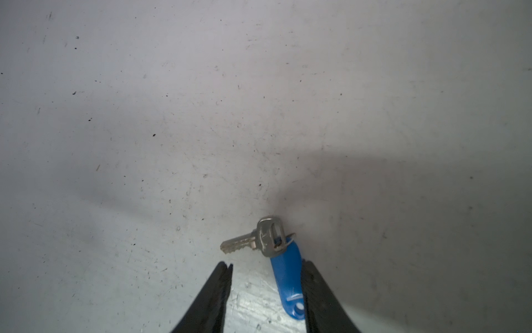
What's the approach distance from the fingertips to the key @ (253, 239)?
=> Roughly 3.9 cm
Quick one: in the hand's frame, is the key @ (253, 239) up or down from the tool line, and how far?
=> Down: 2.2 cm
